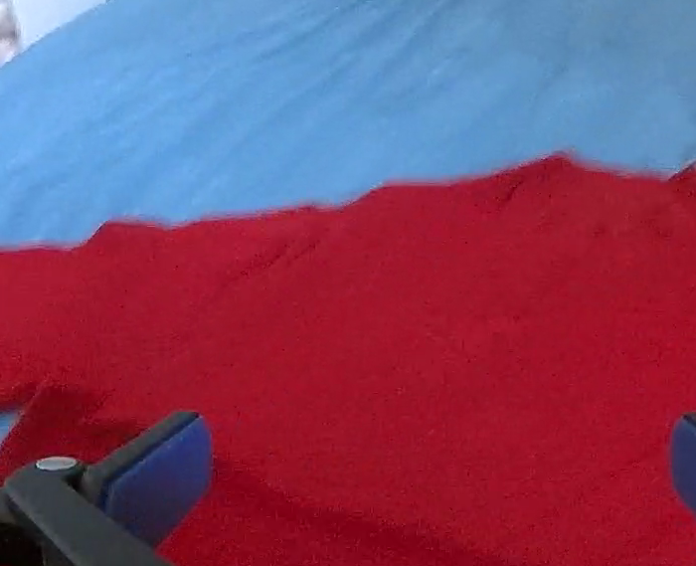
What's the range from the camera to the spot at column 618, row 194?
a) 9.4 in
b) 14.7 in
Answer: b
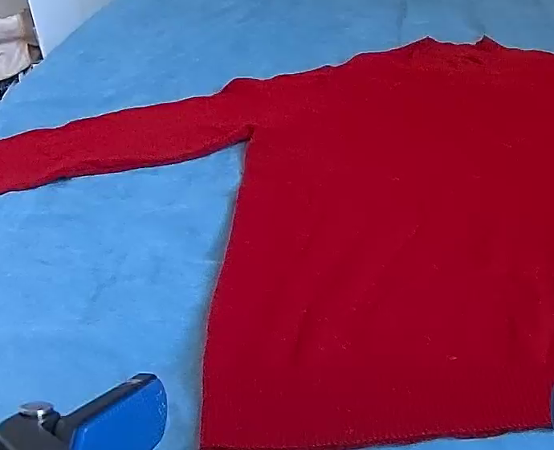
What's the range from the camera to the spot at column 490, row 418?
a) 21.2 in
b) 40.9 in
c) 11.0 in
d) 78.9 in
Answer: c
